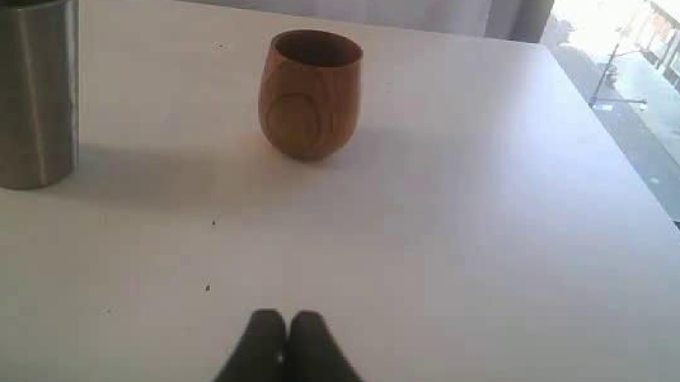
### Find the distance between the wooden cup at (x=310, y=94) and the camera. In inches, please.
16.4 in, roughly.

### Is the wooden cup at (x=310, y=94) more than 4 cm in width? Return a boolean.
true

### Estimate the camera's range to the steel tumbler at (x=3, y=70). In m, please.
Close to 0.335 m.

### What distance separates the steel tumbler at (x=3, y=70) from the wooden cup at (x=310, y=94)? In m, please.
Roughly 0.186 m in a straight line.

